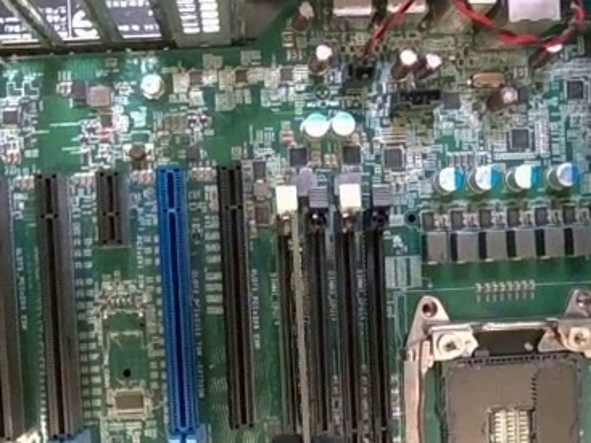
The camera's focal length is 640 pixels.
Looking at this photo, what's the depth of the surface at (313, 36) (cm)?
=> It's about 23 centimeters away.
What's the camera's distance to the green motherboard seen at (131, 366) (cm)?
=> Looks like 22 centimeters.
Could you estimate how far the surface at (461, 97) is from the camera (cm)?
=> The depth is 23 centimeters.
What's the depth of the surface at (322, 314) in this frame (cm)?
=> That's 22 centimeters.
How far do you reckon the surface at (313, 36) is from the green motherboard seen at (131, 366) (cm)?
=> The distance is about 13 centimeters.
What's the straight distance from the surface at (321, 406) over to the surface at (322, 314) (cm)?
=> They're about 3 centimeters apart.
i need the depth for the surface at (321, 406)
I need it in cm.
=> Roughly 22 centimeters from the viewpoint.
